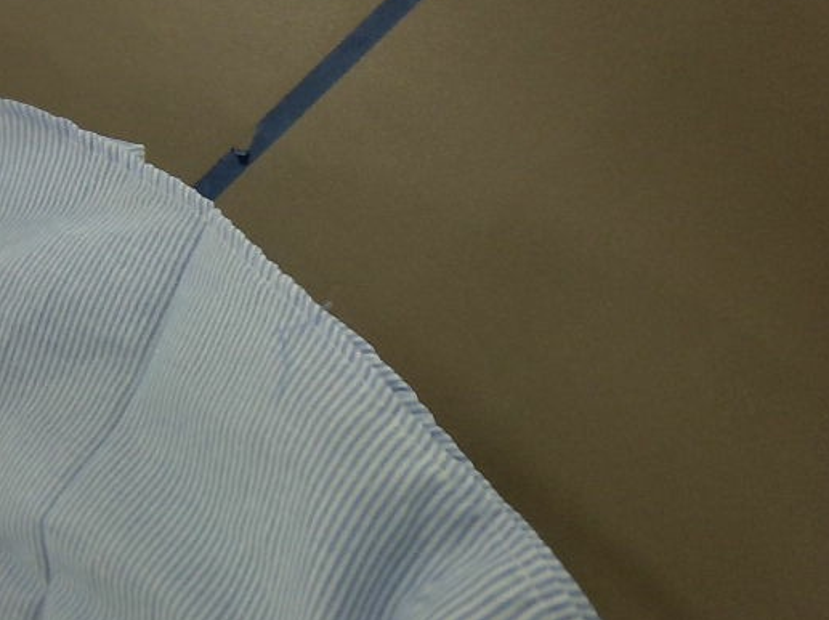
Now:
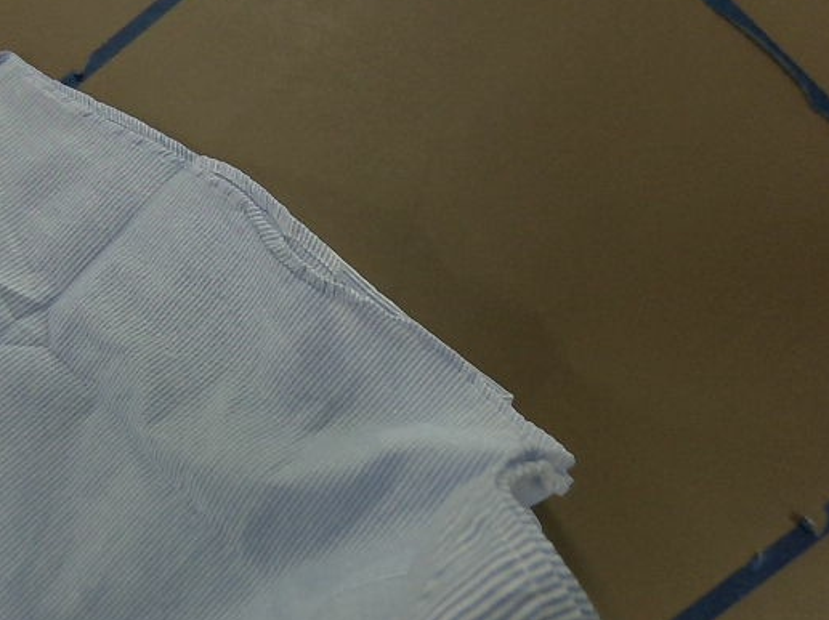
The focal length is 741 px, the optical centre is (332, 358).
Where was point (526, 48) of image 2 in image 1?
out of view
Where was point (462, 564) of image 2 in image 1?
moved
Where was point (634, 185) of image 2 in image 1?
out of view
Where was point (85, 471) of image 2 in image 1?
out of view
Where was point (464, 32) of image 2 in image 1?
out of view
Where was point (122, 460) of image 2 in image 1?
out of view
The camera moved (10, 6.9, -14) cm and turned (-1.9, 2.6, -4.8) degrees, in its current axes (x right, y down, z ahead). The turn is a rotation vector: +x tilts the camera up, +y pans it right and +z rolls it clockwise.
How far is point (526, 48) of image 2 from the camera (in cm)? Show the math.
Same point in image 1: out of view, so can't triangulate
Depth by eye ≈ 36.1 cm
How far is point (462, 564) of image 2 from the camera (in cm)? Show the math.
Same point in image 1: it moved, so can't triangulate
Depth by eye ≈ 19.5 cm
